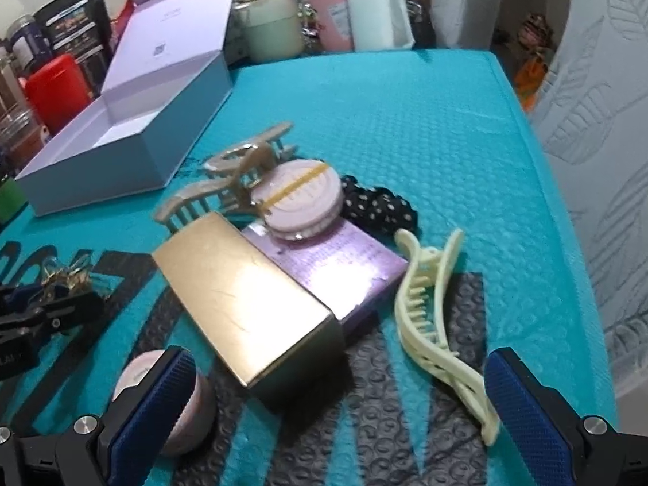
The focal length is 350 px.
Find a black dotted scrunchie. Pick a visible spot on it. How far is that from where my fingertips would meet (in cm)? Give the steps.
Where the fingertips would meet: pixel (342, 341), depth ≈ 12.9 cm
Black dotted scrunchie: pixel (379, 209), depth ≈ 19.1 cm
Forward = object depth - fingertip depth = 19.1 - 12.9 = 6.2 cm
Right of the fingertips ≈ 2.0 cm
Down from the fingertips ≈ -5.5 cm
Total distance = √(forward² + right² + down²) = √(6.2² + 2.0² + (-5.5)²) = 8.5 cm
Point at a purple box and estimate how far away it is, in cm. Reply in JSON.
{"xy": [341, 266], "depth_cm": 17.3}
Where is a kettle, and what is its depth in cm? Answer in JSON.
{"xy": [270, 8], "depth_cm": 42.7}
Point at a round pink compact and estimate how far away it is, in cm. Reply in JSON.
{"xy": [298, 200], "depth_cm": 19.3}
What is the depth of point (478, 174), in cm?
22.5
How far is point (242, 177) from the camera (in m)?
0.211
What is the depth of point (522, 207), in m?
0.197
